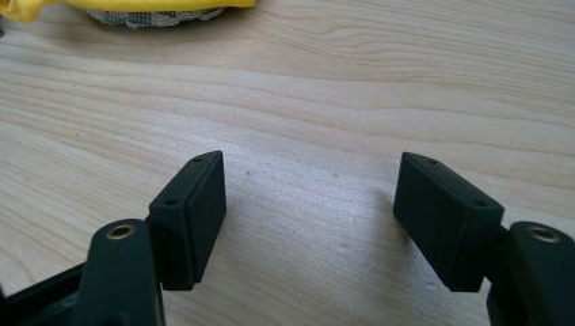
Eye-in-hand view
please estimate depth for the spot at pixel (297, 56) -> 14.6 centimeters
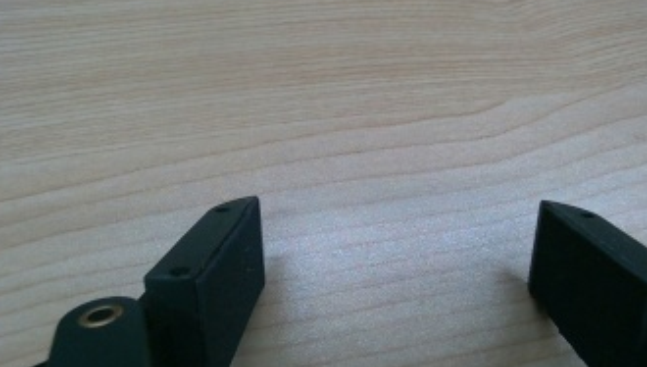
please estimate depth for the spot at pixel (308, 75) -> 14.6 centimeters
